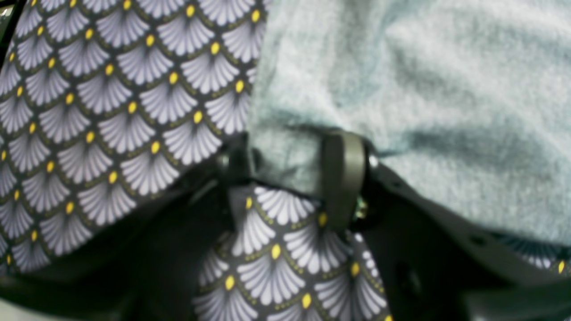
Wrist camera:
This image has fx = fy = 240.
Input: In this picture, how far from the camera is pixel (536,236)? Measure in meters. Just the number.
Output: 0.107
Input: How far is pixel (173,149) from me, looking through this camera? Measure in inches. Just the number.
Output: 5.2
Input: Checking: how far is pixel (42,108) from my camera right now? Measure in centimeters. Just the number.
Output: 14.0
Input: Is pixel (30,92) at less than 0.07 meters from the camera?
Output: Nope.
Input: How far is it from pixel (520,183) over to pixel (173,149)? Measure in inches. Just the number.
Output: 6.8
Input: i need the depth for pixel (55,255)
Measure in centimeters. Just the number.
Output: 13.1
